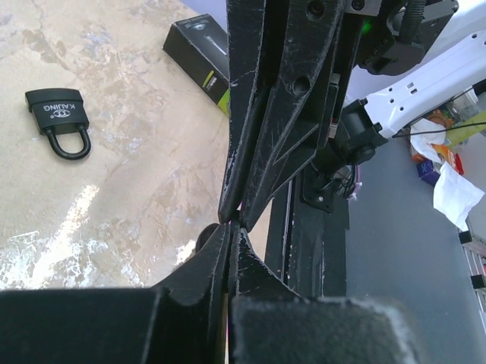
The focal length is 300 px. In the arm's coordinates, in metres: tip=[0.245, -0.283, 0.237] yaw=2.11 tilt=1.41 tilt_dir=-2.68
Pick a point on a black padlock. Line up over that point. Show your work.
Black padlock: pixel (56, 109)
Spot straight below the gripper: (142, 304)
Gap right in the image ≈ -0.139 m
Gap up in the image ≈ 0.195 m
Image right, in the arm's axes = (cos(yaw), sin(yaw)) = (cos(2.11), sin(2.11)) = (-0.513, 0.858)
Image up, in the arm's axes = (-sin(yaw), cos(yaw)) = (-0.858, -0.513)
Move = gap right · image right + gap up · image up = -0.139 · (-0.513, 0.858) + 0.195 · (-0.858, -0.513) = (-0.096, -0.219) m
New position = tip + move = (0.245, -0.283) + (-0.096, -0.219) = (0.149, -0.502) m
Length of the move = √((-0.096)² + (-0.219)²) = 0.239 m
Already lined up (within 0.02 m)? 0.239 ≥ 0.02, so no
